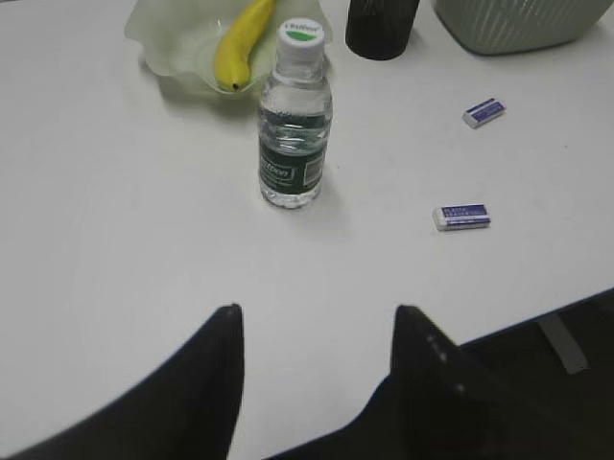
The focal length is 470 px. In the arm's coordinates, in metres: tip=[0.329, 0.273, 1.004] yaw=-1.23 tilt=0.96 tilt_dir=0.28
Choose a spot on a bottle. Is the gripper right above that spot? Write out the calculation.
Bottle: at (295, 115)
Going straight down, the gripper lands: below the picture
Offset right in the picture ≈ -0.003 m
Offset up in the picture ≈ 0.210 m
Picture right, in the arm's axes = (cos(yaw), sin(yaw)) = (cos(-1.23), sin(-1.23)) = (0.334, -0.942)
Picture up, in the arm's axes = (-sin(yaw), cos(yaw)) = (0.942, 0.334)
Move = offset right * picture right + offset up * picture up = -0.003 * (0.334, -0.942) + 0.210 * (0.942, 0.334) = (0.197, 0.073) m
Goal = tip + move = (0.329, 0.273) + (0.197, 0.073) = (0.526, 0.346) m
Length of the move = sqrt(0.197^2 + 0.073^2) = 0.210 m
Lined up (within 0.02 m)? 0.210 >= 0.02, so no
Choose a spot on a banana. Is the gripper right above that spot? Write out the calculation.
Banana: at (233, 74)
Going straight down, the gripper lands: below the picture
Offset right in the picture ≈ -0.059 m
Offset up in the picture ≈ 0.318 m
Picture right, in the arm's axes = (cos(yaw), sin(yaw)) = (cos(-1.23), sin(-1.23)) = (0.334, -0.942)
Picture up, in the arm's axes = (-sin(yaw), cos(yaw)) = (0.942, 0.334)
Move = offset right * picture right + offset up * picture up = -0.059 * (0.334, -0.942) + 0.318 * (0.942, 0.334) = (0.280, 0.162) m
Goal = tip + move = (0.329, 0.273) + (0.280, 0.162) = (0.609, 0.435) m
Length of the move = sqrt(0.280^2 + 0.162^2) = 0.323 m
Lined up (within 0.02 m)? 0.323 >= 0.02, so no
